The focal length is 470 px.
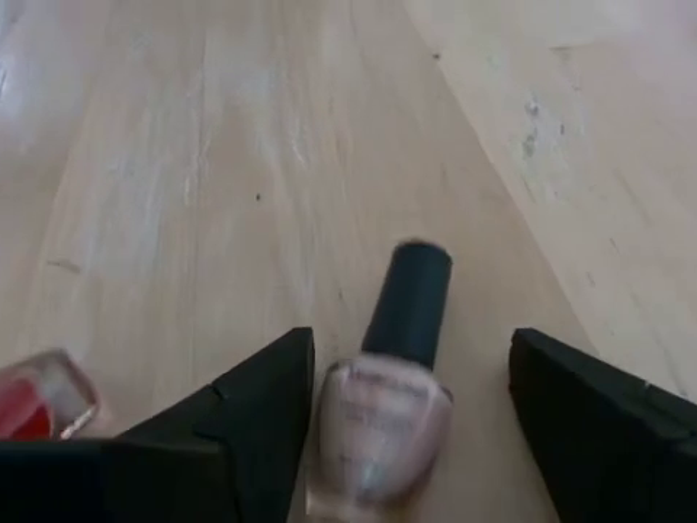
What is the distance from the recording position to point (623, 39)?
0.487ft

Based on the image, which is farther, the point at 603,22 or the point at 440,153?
the point at 603,22

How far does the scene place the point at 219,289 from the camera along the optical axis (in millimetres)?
102

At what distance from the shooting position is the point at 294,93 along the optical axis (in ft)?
0.469

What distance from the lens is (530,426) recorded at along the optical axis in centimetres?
8.0

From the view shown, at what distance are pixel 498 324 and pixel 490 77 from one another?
8.5cm

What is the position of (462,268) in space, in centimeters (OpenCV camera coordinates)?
(2.5, 0.1, 10.3)

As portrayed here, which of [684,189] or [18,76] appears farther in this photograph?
[18,76]

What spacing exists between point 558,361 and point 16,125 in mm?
159

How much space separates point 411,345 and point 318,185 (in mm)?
50

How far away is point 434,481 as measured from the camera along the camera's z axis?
3.05 inches

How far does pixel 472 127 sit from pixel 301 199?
0.053m

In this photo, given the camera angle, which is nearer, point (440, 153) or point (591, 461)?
point (591, 461)

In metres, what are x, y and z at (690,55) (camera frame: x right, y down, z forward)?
(0.106, -0.064, 0.141)

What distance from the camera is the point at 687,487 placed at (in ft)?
0.151

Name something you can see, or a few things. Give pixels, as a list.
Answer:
- pale pink nail polish bottle (384, 411)

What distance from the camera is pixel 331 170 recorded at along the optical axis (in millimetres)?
121

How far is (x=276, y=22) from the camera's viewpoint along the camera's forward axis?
0.557 feet
